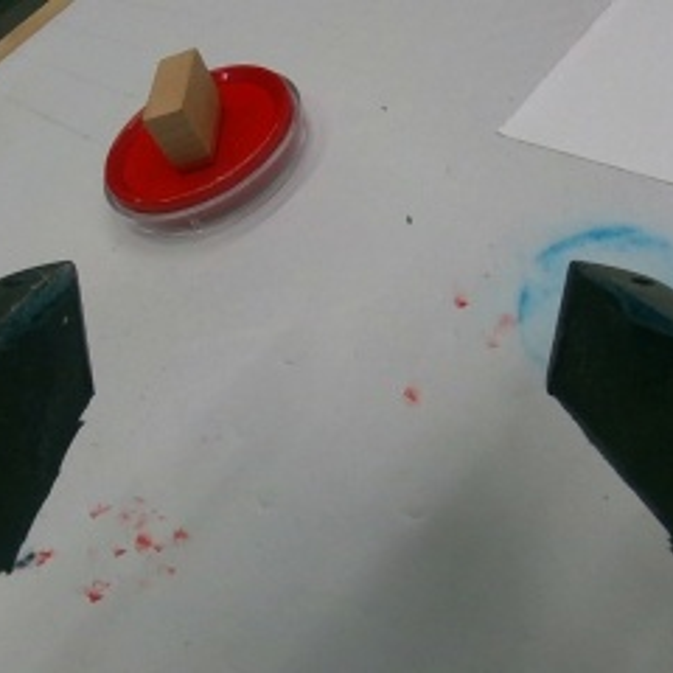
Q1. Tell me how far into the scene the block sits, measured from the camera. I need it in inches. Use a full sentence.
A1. The block has a depth from the camera of 7.6 in.

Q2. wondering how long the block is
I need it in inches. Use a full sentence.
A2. Measured end to end, the block is approximately 1.6 in.

